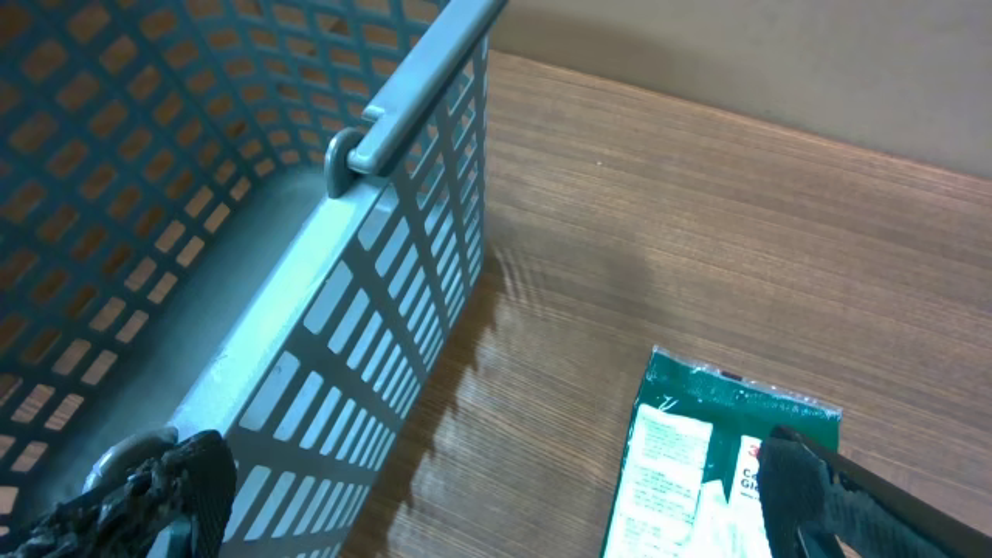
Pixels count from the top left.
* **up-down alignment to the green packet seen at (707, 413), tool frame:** 0.171 m down
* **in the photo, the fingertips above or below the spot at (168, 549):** above
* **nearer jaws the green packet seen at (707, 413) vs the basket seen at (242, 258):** the green packet
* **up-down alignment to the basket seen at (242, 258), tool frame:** 0.102 m down
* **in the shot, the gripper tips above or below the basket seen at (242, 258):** below
